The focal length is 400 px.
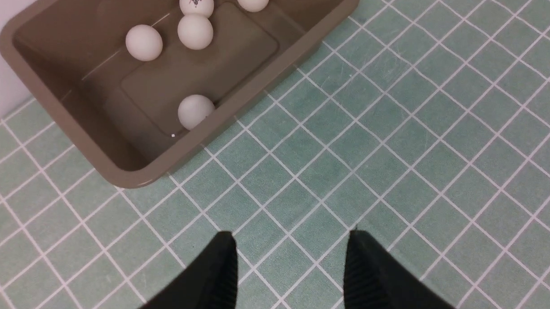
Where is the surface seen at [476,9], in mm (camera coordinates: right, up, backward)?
(245, 177, -494)

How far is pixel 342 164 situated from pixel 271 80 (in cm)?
12.7

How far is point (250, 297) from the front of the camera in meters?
0.39

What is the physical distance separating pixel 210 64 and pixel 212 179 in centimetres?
13.8

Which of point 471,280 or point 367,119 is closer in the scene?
point 471,280

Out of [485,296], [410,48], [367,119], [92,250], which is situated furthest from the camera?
[410,48]

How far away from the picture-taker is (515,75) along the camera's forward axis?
0.46 metres

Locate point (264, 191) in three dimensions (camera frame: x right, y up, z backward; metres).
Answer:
(-0.011, -0.039, -0.421)

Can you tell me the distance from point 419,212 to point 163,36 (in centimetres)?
35.2

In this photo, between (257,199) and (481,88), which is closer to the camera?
(257,199)

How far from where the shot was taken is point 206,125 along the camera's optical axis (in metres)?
0.35

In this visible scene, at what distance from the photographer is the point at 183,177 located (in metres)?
0.43

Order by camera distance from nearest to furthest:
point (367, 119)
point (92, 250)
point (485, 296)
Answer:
point (485, 296), point (92, 250), point (367, 119)

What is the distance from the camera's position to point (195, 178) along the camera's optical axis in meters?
0.43

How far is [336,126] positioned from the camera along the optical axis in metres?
0.44

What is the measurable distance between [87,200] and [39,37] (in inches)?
6.74

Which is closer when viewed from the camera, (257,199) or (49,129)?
(257,199)

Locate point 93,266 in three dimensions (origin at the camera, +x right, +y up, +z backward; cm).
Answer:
(-17.9, -11.0, -40.3)

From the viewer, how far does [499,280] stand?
0.38 m

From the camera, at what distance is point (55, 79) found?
1.379ft

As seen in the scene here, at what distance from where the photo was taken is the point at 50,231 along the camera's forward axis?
417 millimetres

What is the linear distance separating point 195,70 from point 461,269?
35.1 cm

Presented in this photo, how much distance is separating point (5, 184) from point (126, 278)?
0.17 metres
